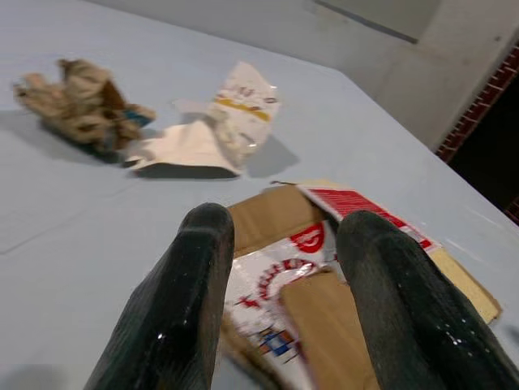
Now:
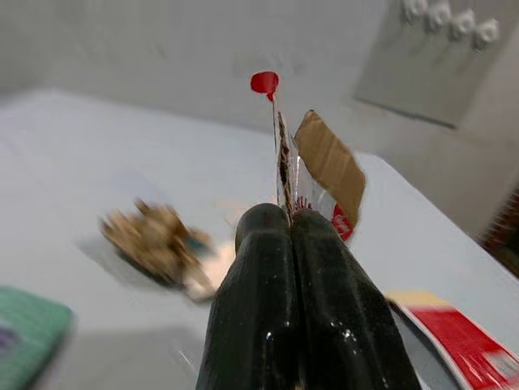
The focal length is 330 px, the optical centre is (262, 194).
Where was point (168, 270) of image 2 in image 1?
[100, 136]
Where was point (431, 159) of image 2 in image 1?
[389, 76]
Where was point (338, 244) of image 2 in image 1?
on the gripper
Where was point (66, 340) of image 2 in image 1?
out of view
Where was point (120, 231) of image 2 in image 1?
[38, 93]
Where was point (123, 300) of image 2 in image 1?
[49, 171]
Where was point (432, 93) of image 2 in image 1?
[396, 0]
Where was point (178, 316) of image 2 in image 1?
[117, 188]
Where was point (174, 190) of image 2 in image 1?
[112, 76]
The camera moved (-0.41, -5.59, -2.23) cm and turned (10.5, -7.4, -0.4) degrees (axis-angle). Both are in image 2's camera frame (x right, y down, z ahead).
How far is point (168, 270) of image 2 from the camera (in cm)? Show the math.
Match in image 1: (100, 136)
Lens distortion: small
Corrected for the turn = (100, 136) rotated by (-10.5, 7.4, 0.4) degrees = (152, 198)
Parallax in y = 198 − 270 = -72 px
Pixels from centre = 198 − 194 = 4 px
Depth = (focal length × move down − pixels from centre × move ahead) ÷ parallax = (330 × (-5.59) − 4 × (-2.23)) ÷ (-72) = (-1844.7 − (-8.92)) ÷ (-72) = -1835.78 ÷ (-72) = 25.5 cm
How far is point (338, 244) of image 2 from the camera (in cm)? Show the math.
Match in image 1: it moves with the camera, so can't triangulate
Estimated depth ≈ 7.3 cm
